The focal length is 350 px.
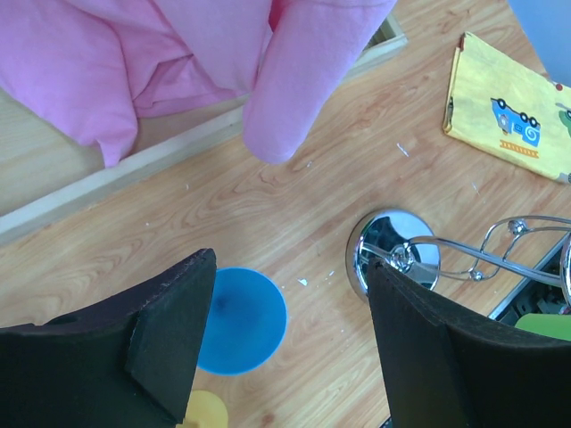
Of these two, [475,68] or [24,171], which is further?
[475,68]

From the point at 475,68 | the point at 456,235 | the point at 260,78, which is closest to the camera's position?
the point at 260,78

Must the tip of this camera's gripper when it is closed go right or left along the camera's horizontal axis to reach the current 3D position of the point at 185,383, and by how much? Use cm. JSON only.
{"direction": "left", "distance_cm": 3.4}

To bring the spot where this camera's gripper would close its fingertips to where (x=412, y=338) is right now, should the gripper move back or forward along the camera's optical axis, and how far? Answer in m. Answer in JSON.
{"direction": "back", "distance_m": 0.057}

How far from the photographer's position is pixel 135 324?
0.077m

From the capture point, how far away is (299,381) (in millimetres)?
445

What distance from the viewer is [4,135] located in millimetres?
371

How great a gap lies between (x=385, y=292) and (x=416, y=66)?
54.2cm

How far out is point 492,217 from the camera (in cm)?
57.3

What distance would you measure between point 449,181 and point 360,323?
0.875ft

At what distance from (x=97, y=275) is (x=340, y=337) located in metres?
0.310

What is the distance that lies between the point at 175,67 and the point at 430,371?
43.5cm

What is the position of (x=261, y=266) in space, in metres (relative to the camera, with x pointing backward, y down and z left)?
(-0.447, 0.063, 0.037)

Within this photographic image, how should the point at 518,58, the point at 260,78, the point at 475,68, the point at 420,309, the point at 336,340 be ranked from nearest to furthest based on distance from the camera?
the point at 420,309 < the point at 260,78 < the point at 336,340 < the point at 475,68 < the point at 518,58

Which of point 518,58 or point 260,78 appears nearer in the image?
point 260,78

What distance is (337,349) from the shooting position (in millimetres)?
466

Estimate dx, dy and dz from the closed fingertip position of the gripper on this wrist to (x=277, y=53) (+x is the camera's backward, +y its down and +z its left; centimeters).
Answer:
(-7.0, -12.2, 0.8)

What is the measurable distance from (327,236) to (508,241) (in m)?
0.330

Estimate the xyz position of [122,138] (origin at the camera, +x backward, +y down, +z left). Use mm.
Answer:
(-366, -83, 178)

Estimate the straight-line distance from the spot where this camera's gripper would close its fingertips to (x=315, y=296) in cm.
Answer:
32.8

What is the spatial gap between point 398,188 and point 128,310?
1.598 feet

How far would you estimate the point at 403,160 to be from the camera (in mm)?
531

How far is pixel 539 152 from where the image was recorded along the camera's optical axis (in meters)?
0.600

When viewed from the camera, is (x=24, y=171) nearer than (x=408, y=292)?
No

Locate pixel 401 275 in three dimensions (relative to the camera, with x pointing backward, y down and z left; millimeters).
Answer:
(-117, 20, -37)

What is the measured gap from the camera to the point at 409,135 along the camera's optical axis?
0.539 meters

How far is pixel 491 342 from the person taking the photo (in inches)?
2.40
